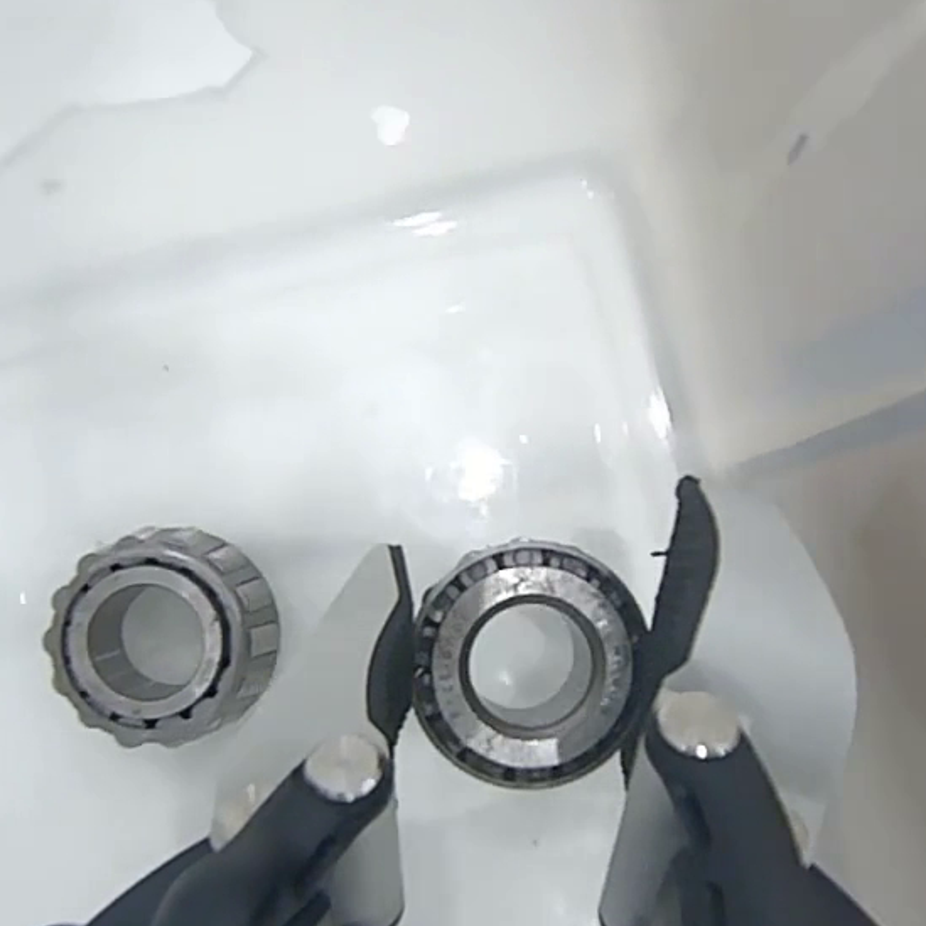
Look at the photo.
[request] In the real world, how wide is the steel roller bearing @ <162, 636>? In centimeters, please. Number only.
[reply] 3.7
